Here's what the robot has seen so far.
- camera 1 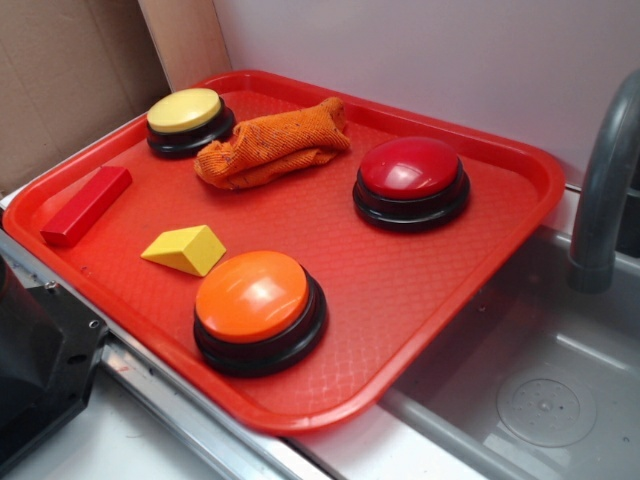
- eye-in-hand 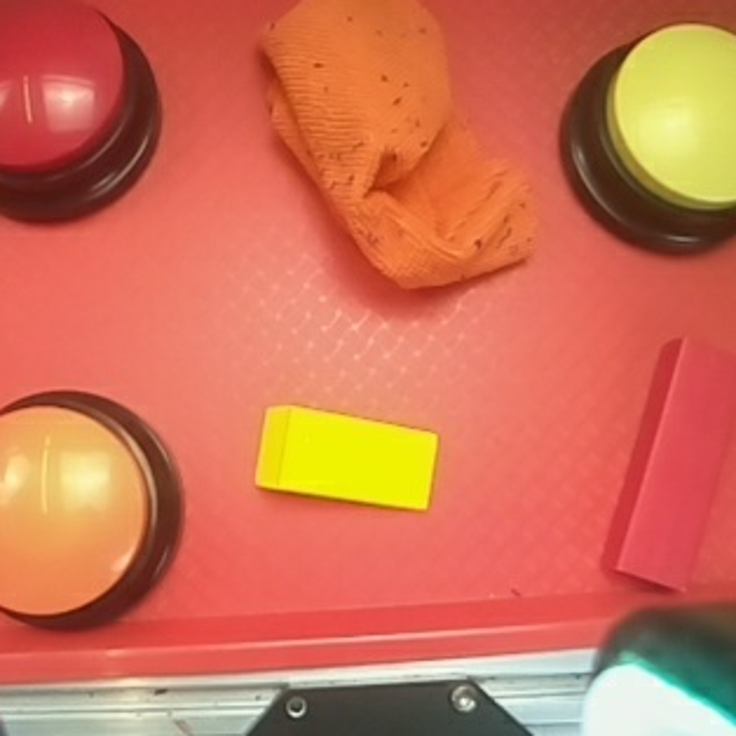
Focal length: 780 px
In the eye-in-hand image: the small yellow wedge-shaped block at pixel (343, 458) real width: 1.2 inches
